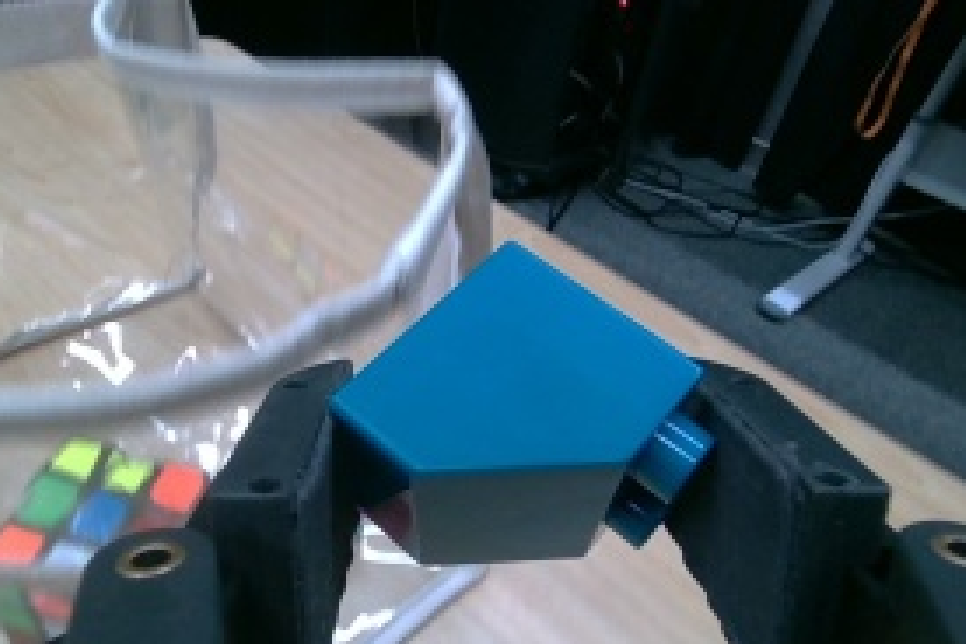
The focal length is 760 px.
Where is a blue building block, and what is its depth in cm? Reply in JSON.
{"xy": [516, 432], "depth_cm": 8.3}
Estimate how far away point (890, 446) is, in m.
0.43
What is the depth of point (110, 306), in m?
0.41
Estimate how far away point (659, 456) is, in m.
0.09
